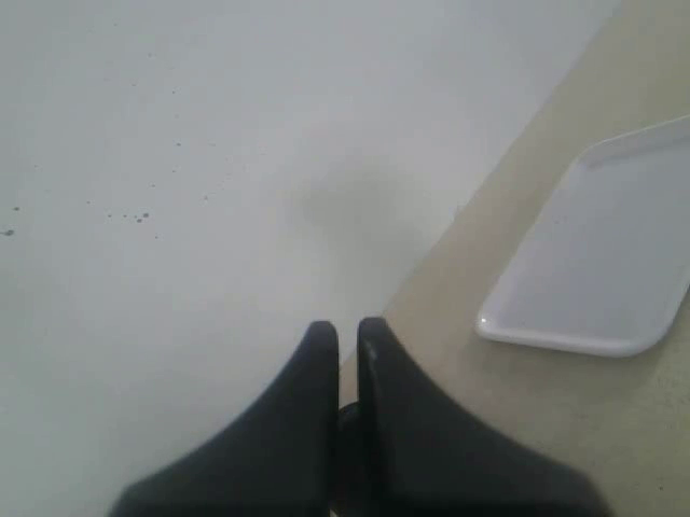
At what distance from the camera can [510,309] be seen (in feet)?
1.652

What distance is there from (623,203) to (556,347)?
0.159 metres

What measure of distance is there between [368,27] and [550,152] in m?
0.264

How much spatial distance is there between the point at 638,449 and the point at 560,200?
307mm

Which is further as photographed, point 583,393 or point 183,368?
point 183,368

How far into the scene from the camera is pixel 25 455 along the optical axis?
58.5 centimetres

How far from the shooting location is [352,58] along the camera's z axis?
0.639 m

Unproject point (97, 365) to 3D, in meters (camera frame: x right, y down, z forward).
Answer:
(-0.278, 0.148, 0.607)

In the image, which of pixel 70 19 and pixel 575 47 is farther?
pixel 575 47

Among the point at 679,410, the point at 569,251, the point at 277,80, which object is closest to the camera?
the point at 679,410

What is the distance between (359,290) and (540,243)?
9.77 inches

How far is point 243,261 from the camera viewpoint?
0.645m

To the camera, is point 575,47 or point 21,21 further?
point 575,47

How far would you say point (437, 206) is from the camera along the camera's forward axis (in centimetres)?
70.8

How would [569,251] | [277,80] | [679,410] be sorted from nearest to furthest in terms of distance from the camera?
[679,410]
[569,251]
[277,80]

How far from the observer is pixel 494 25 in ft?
2.228

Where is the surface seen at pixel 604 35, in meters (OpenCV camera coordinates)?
(0.355, -0.272, 0.730)

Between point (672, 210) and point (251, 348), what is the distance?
473 millimetres

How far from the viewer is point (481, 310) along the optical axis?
51.9 centimetres

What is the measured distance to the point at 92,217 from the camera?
1.940ft

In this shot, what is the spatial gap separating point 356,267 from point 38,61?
0.423 metres

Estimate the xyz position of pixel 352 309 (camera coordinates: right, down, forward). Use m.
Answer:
(0.012, 0.099, 0.701)

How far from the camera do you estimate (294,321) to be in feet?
2.223
